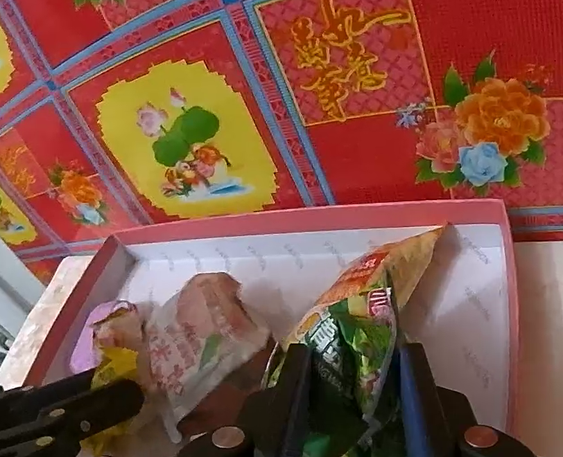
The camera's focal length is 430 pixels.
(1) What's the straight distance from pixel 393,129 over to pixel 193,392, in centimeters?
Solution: 15.2cm
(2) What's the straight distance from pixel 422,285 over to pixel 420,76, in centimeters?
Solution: 10.3cm
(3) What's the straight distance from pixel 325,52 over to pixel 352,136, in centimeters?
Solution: 4.5cm
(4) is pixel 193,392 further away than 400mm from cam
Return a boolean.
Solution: false
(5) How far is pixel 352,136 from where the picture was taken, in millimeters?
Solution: 202mm
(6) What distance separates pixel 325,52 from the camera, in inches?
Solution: 6.8in
